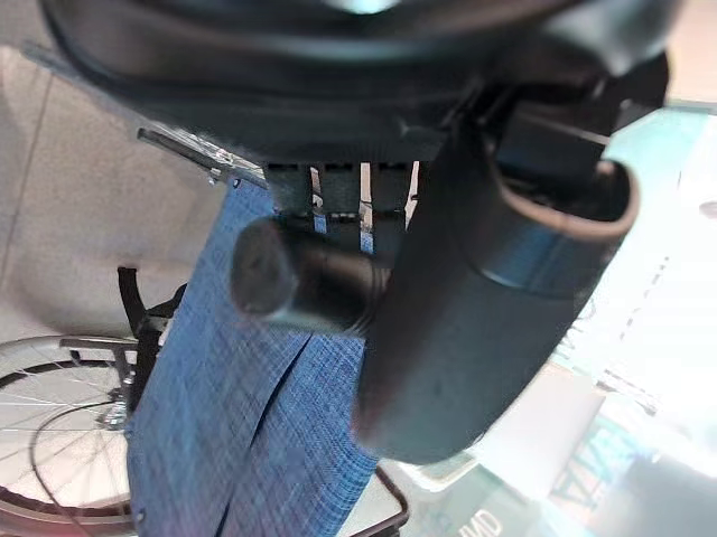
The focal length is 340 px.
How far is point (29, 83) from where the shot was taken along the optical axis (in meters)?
0.512

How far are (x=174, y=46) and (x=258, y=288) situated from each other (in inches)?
1.81

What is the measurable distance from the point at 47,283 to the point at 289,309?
32.65 inches

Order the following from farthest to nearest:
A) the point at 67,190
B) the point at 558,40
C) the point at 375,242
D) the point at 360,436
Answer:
the point at 67,190
the point at 375,242
the point at 360,436
the point at 558,40

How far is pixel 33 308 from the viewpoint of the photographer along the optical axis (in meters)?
0.638

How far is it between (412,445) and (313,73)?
0.062 meters

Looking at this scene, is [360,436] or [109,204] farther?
[109,204]

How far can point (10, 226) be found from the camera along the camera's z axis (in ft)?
1.875

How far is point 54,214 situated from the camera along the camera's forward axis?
60.5 cm

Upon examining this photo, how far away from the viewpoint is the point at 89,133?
0.590m

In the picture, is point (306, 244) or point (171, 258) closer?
point (306, 244)

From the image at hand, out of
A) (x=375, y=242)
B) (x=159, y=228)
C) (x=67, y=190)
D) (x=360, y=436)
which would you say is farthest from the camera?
(x=159, y=228)

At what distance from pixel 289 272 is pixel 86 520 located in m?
0.570

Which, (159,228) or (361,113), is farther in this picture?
(159,228)

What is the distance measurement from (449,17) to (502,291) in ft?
0.109

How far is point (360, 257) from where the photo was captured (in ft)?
0.275

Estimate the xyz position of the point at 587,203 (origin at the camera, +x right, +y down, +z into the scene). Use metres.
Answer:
(0.030, -0.011, 0.047)

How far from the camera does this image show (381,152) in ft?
0.198

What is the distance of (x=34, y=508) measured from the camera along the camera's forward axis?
0.393 m

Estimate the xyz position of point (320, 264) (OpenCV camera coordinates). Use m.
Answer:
(-0.012, -0.004, 0.075)

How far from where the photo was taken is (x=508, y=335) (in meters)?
0.048

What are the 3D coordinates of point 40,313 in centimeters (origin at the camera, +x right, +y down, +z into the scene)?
(-65.0, 6.4, 65.0)

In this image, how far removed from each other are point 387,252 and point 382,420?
0.062 metres
